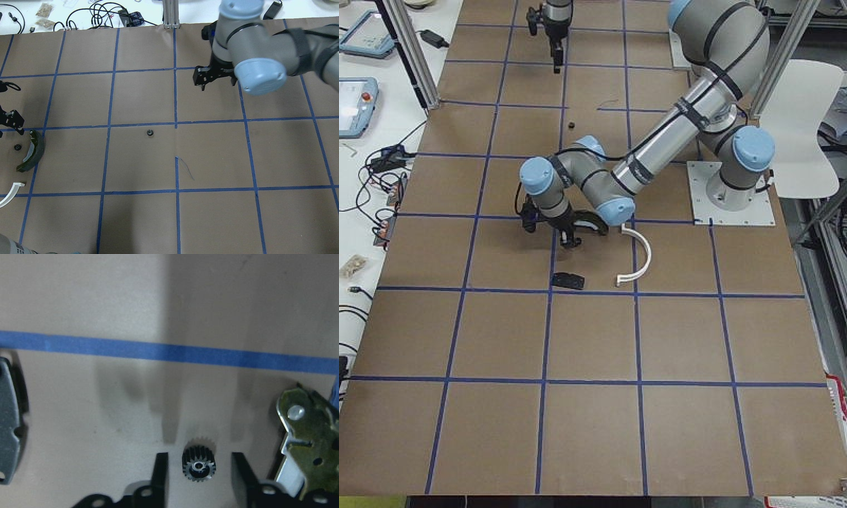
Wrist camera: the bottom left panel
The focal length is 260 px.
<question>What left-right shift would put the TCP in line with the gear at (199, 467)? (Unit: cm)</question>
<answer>right by 0.1</answer>
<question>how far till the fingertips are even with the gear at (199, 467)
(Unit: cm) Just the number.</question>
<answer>0.9</answer>
